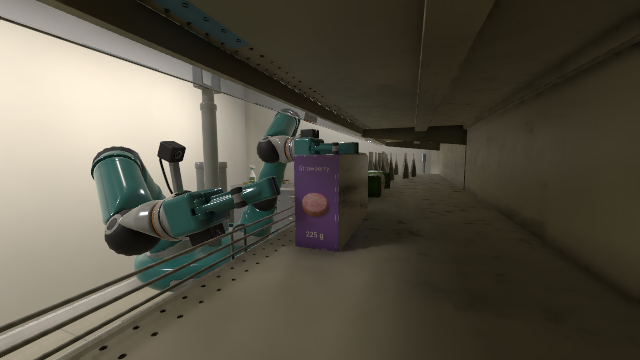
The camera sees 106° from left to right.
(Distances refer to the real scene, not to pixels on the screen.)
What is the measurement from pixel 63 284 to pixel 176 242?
6.471 ft

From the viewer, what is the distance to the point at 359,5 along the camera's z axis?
180mm

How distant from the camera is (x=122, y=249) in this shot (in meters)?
0.343

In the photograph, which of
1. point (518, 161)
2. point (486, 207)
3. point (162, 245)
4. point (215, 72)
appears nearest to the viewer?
point (215, 72)

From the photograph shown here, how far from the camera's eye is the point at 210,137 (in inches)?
34.80

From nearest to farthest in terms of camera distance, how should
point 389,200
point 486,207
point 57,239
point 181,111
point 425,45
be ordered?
point 425,45, point 486,207, point 389,200, point 57,239, point 181,111

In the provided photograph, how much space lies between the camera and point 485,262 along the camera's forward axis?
0.278m

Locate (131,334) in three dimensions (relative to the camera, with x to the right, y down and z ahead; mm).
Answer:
(-131, 107, 167)

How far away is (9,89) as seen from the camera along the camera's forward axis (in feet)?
5.352

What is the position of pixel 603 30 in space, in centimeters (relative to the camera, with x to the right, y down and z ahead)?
(25.6, -13.5, 21.8)

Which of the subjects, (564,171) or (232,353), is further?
(564,171)

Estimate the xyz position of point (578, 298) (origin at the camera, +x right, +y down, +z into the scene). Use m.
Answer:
(0.221, 0.101, 0.206)

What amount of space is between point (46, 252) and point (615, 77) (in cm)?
290.1

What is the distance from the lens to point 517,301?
0.203 metres

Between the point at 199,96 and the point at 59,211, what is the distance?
1.840 metres

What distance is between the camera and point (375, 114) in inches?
25.32

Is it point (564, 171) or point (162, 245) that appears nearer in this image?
point (564, 171)

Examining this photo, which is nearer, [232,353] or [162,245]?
[232,353]

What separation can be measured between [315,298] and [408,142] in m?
1.731

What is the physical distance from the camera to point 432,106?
1.518 ft

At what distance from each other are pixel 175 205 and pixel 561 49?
1.555 ft

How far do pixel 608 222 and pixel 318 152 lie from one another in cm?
45.1

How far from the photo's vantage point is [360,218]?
449mm
